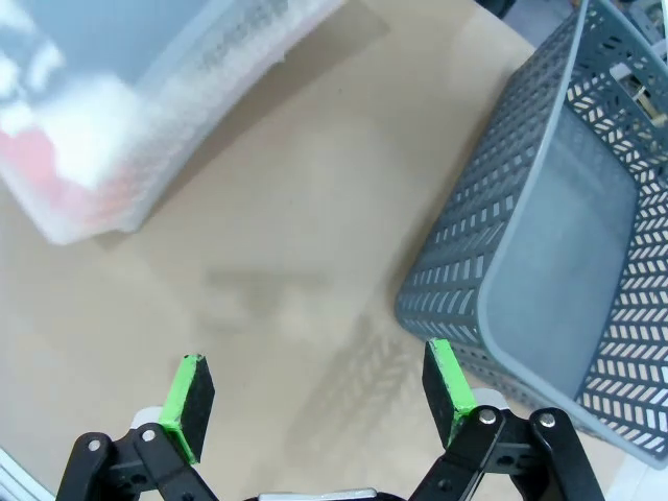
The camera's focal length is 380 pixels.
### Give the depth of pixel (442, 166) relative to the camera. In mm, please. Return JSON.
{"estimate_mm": 282}

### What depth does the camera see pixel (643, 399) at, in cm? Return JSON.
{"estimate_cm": 21.0}

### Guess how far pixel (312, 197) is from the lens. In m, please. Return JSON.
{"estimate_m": 0.260}

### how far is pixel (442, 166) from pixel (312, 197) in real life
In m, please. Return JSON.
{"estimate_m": 0.106}

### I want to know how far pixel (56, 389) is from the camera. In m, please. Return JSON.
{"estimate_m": 0.209}

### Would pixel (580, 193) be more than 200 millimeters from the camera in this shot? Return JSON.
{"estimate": true}

